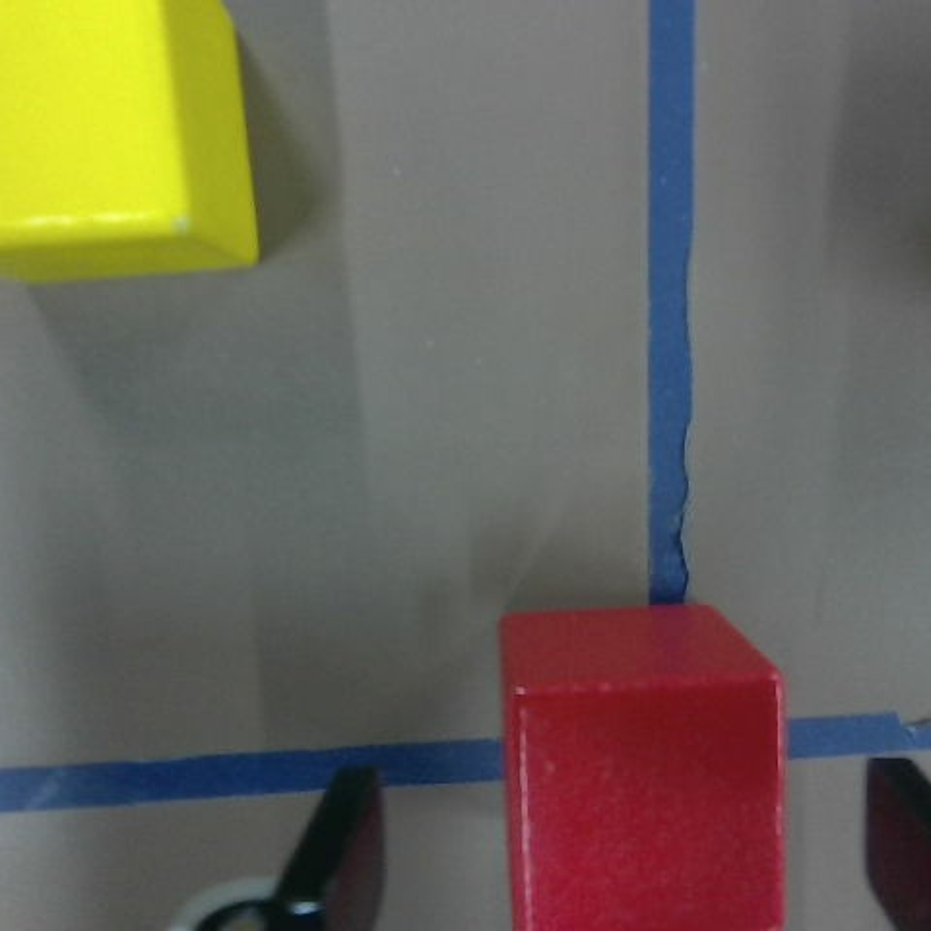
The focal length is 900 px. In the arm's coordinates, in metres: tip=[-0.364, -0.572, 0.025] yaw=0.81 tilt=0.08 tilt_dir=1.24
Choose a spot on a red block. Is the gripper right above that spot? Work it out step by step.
Red block: pixel (641, 767)
Spot straight below the gripper: (618, 791)
Offset right in the image ≈ 0.004 m
Offset up in the image ≈ 0.005 m
Image right, in the arm's axes = (cos(yaw), sin(yaw)) = (cos(0.81), sin(0.81)) = (0.689, 0.724)
Image up, in the arm's axes = (-sin(yaw), cos(yaw)) = (-0.724, 0.689)
Move = offset right × image right + offset up × image up = 0.004 × (0.689, 0.724) + 0.005 × (-0.724, 0.689) = (-0.001, 0.006) m
New position = tip + move = (-0.364, -0.572) + (-0.001, 0.006) = (-0.365, -0.566) m
Length of the move = √((-0.001)² + 0.006²) = 0.006 m
Lined up (within 0.02 m)? 0.006 < 0.02, so yes
